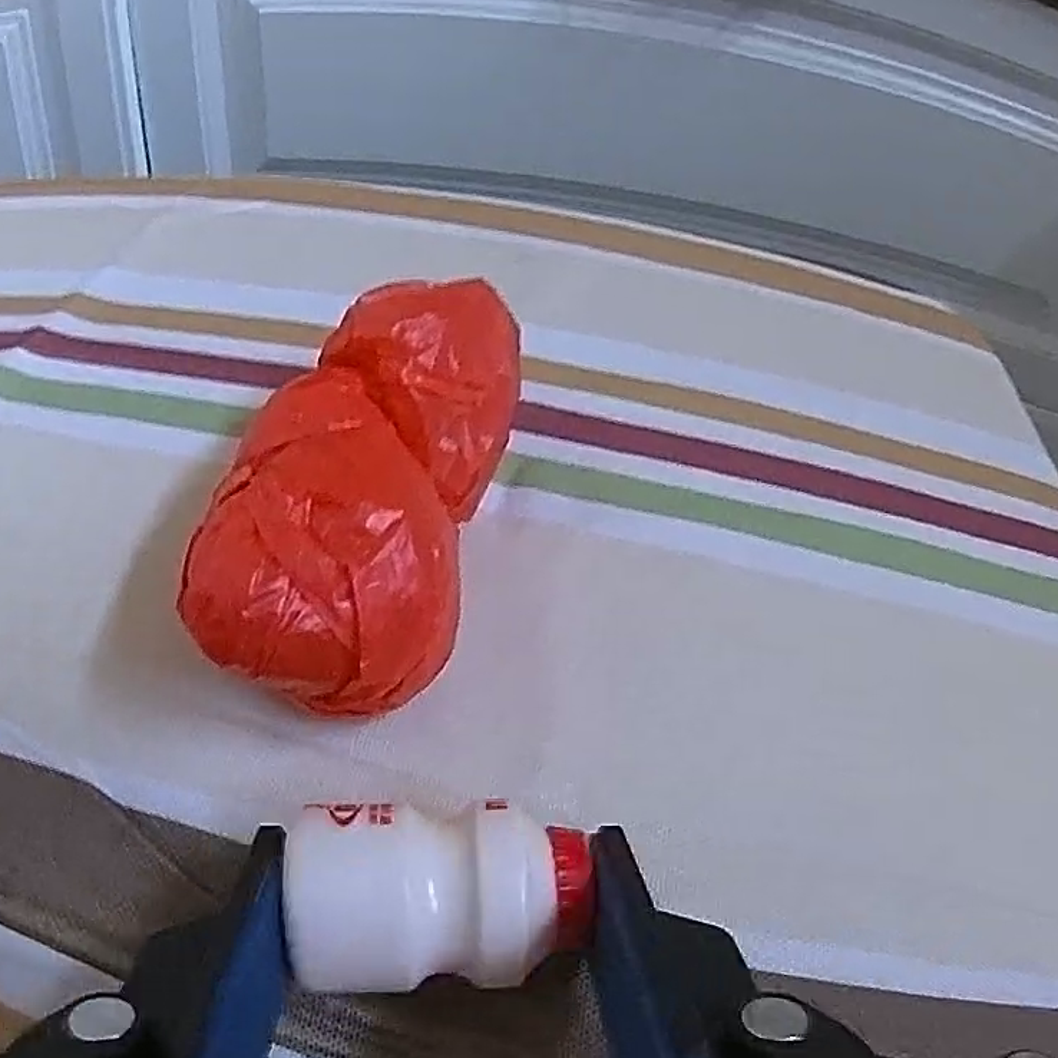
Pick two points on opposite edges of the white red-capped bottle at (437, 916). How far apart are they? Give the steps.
True size ~ 2.1 cm
Opposite edges: (437, 812), (437, 977)
Size in the image = 977 - 812 = 165 px
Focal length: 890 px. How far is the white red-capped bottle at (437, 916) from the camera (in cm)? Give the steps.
Distance = focal length * true size / size in the image = 890 * 2.1 / 165 = 11.3 cm
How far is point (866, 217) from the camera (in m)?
0.506
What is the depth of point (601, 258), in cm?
25.8
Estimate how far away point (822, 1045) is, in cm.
7.2
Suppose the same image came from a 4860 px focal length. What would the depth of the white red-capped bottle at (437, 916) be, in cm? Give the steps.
Distance = focal length * true size / size in the image = 4860 * 2.1 / 165 = 61.9 cm
